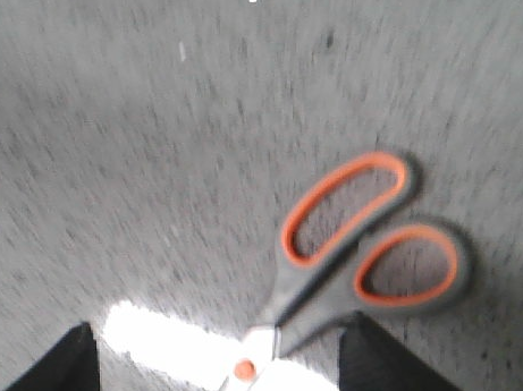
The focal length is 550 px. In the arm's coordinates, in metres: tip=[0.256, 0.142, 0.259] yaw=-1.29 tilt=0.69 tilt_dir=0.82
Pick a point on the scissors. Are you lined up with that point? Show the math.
Scissors: at (322, 289)
Where the gripper would land if lowered vertically: (349, 345)
Gap right in the picture ≈ -0.010 m
Gap up in the picture ≈ 0.025 m
Picture right, in the arm's axes = (cos(yaw), sin(yaw)) = (cos(-1.29), sin(-1.29)) = (0.277, -0.961)
Picture up, in the arm's axes = (-sin(yaw), cos(yaw)) = (0.961, 0.277)
Move = gap right × picture right + gap up × picture up = -0.010 × (0.277, -0.961) + 0.025 × (0.961, 0.277) = (0.021, 0.017) m
New position = tip + move = (0.256, 0.142) + (0.021, 0.017) = (0.277, 0.159) m
Length of the move = √(0.021² + 0.017²) = 0.027 m
Lined up (within 0.02 m)? 0.027 ≥ 0.02, so no
